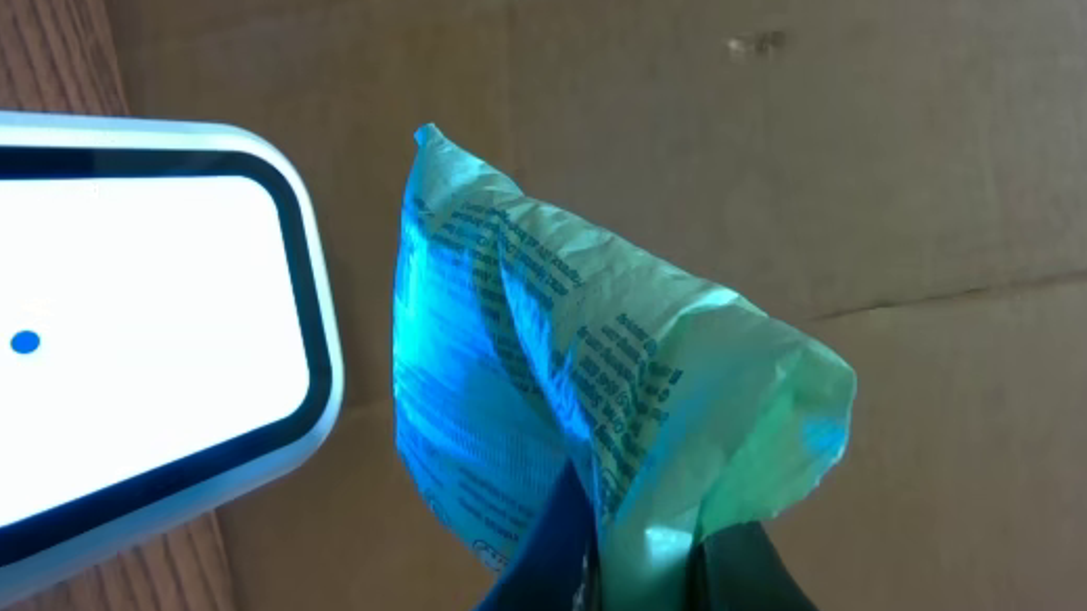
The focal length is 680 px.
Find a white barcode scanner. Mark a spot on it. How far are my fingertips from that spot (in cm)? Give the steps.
Where the fingertips would meet: pixel (644, 487), depth ~ 9.5 cm
White barcode scanner: pixel (162, 348), depth ~ 14.3 cm
Ahead = object depth - fingertip depth = 14.3 - 9.5 = 4.8 cm
Right of the fingertips ~ -10.3 cm
Down from the fingertips ~ -1.1 cm
Distance = sqrt(ahead**2 + right**2 + down**2) = sqrt(4.8**2 + (-10.3)**2 + (-1.1)**2) = 11.4 cm
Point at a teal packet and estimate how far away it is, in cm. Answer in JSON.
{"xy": [580, 356], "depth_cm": 8.6}
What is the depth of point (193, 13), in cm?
24.6
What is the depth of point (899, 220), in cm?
23.2
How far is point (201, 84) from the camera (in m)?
0.247
